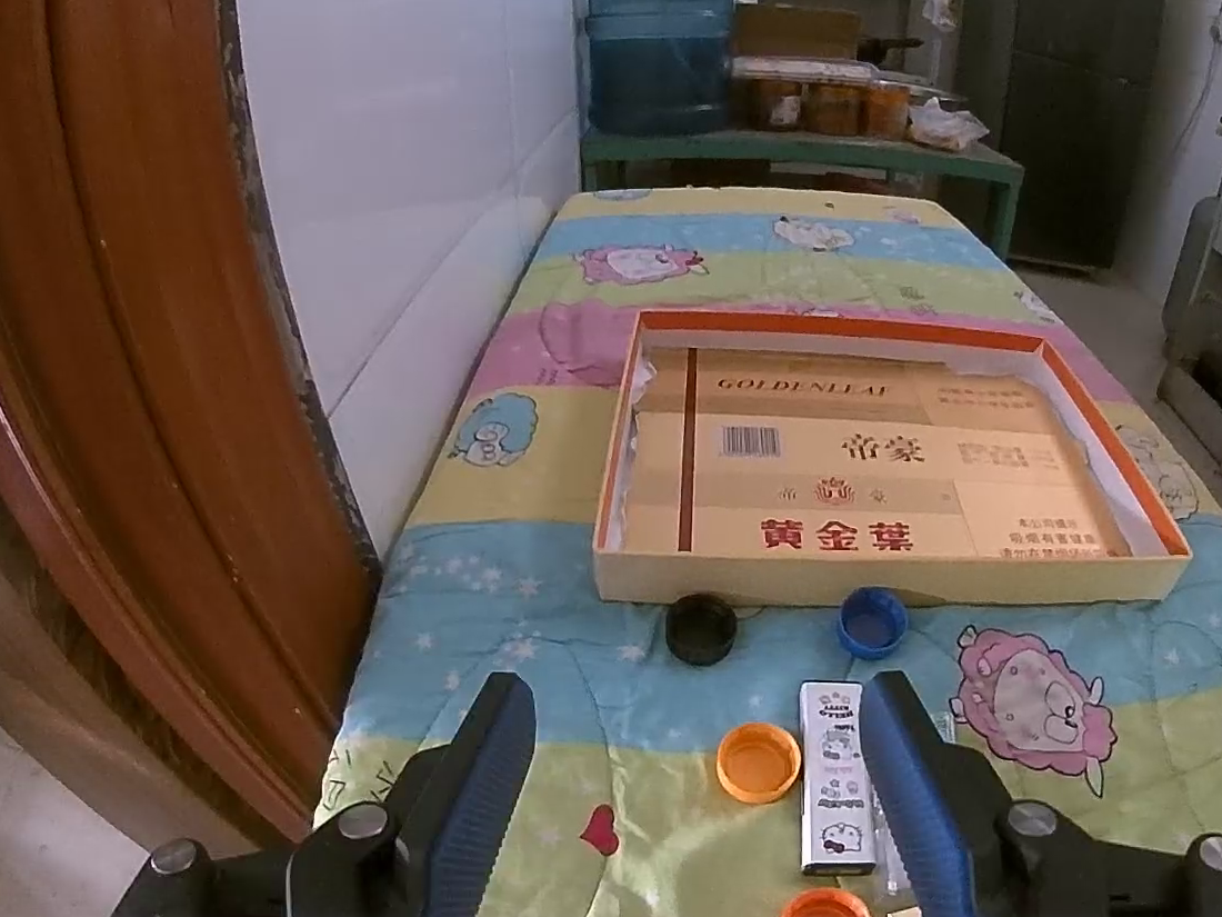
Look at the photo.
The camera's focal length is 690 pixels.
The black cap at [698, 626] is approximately 3 cm in width.
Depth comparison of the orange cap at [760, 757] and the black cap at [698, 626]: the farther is the black cap.
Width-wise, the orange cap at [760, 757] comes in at 3 cm.
